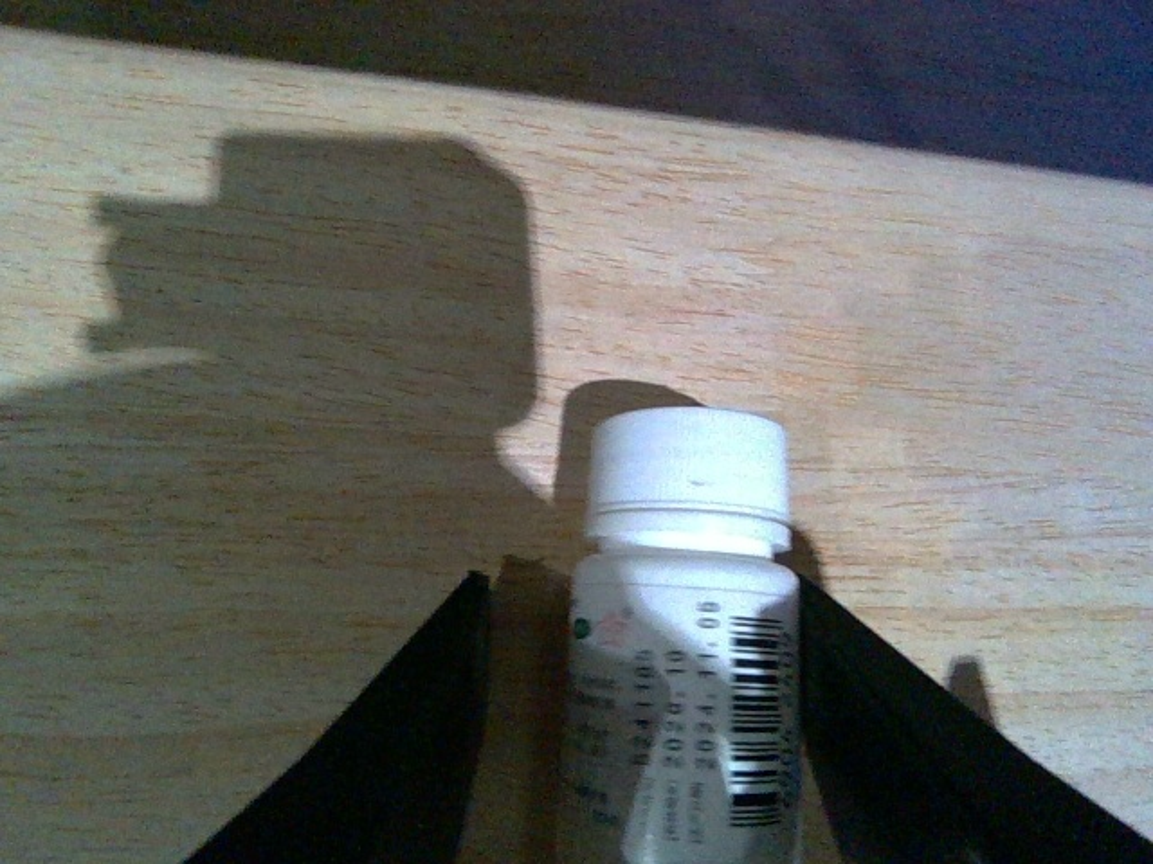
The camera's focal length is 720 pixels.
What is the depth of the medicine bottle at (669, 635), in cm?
9.2
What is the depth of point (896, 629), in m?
0.119
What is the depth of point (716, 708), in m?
0.084
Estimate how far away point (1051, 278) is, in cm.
14.3
